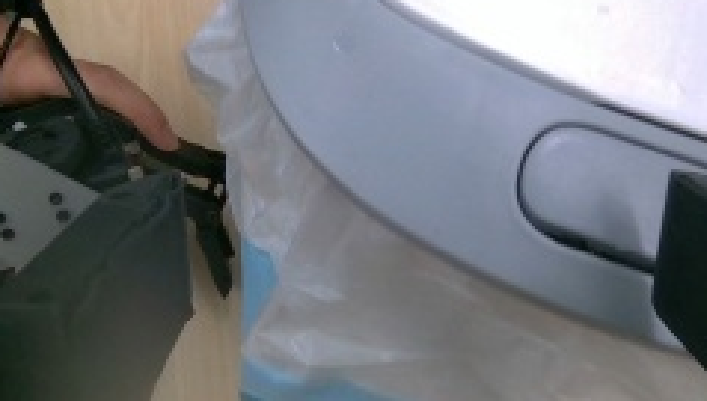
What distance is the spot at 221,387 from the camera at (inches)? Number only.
13.4
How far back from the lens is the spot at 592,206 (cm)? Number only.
11.0
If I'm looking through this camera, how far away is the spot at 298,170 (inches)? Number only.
5.6
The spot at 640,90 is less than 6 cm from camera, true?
No
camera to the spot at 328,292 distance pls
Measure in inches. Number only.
5.8
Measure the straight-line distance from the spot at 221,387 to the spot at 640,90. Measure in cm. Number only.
28.2
